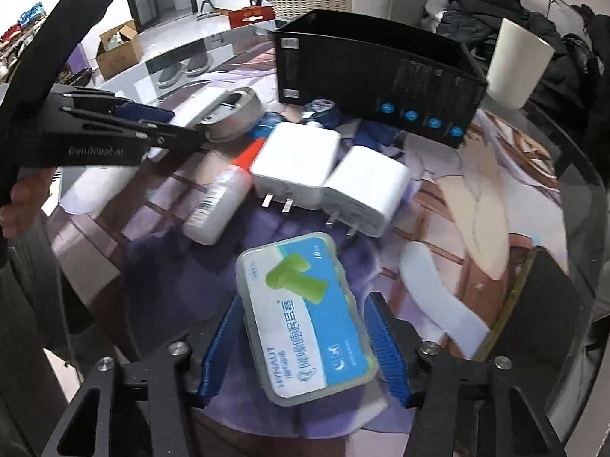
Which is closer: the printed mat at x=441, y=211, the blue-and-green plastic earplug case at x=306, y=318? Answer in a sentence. Comparing the printed mat at x=441, y=211 with the blue-and-green plastic earplug case at x=306, y=318, the nearer to the camera is the blue-and-green plastic earplug case.
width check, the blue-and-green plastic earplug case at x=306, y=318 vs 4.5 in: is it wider No
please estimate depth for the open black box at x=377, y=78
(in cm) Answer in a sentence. The distance between the lens and the open black box at x=377, y=78 is 17.5 cm.
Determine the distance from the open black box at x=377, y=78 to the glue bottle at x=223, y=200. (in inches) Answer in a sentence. The vector from the open black box at x=377, y=78 to the glue bottle at x=223, y=200 has a length of 5.9 in.
